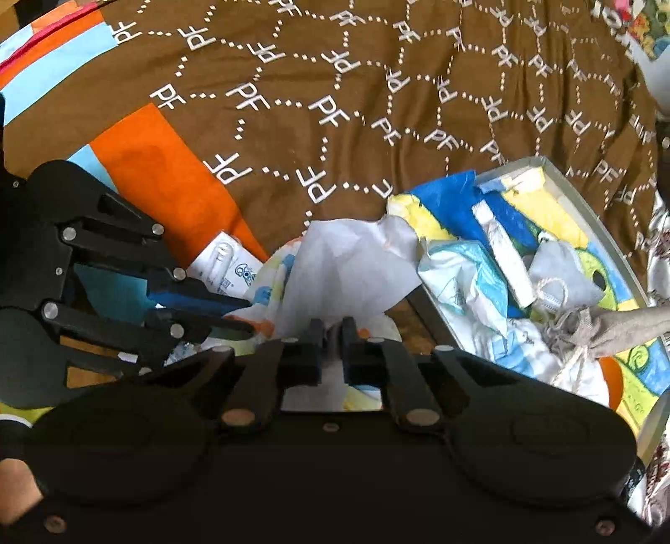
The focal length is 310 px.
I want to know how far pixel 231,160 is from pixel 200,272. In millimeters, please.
About 111 millimeters apart.
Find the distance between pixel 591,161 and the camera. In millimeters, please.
Its depth is about 301 millimeters.
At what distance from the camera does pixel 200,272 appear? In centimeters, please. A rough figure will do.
Maybe 23 centimeters.
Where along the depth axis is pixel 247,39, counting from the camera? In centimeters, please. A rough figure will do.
Roughly 27 centimeters.
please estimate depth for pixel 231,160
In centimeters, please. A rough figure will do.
About 27 centimeters from the camera.
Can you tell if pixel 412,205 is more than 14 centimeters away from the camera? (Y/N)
Y
